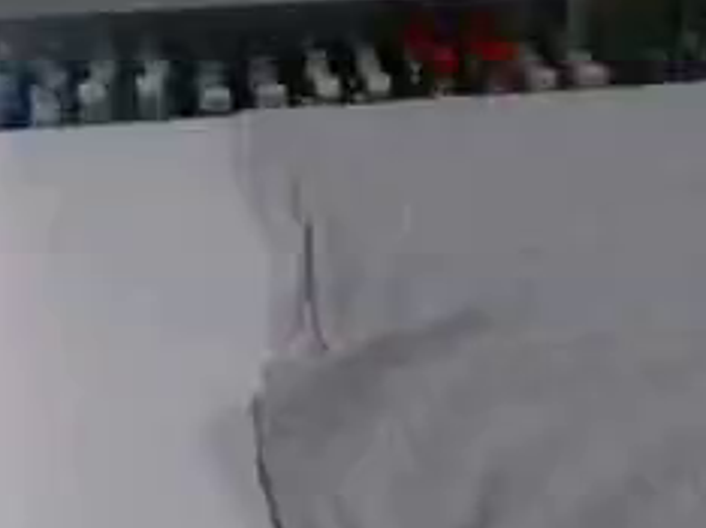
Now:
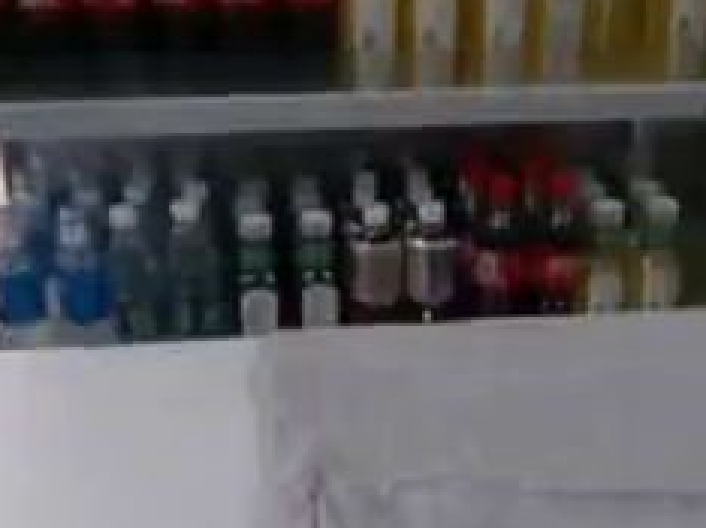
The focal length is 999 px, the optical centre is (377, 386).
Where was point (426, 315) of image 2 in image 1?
hidden
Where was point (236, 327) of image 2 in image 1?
hidden
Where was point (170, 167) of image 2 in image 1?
[132, 47]
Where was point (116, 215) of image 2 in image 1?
[84, 91]
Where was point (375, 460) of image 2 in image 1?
[329, 182]
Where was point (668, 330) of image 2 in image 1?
[560, 105]
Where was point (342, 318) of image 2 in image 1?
hidden
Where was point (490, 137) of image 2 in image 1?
[433, 14]
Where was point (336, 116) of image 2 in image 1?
out of view
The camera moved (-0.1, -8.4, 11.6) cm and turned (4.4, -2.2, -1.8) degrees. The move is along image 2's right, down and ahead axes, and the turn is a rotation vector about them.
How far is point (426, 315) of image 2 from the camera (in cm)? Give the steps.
Match in image 1: hidden, so can't triangulate
Estimated depth ≈ 126.0 cm
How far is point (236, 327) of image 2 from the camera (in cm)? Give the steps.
Match in image 1: hidden, so can't triangulate
Estimated depth ≈ 124.9 cm
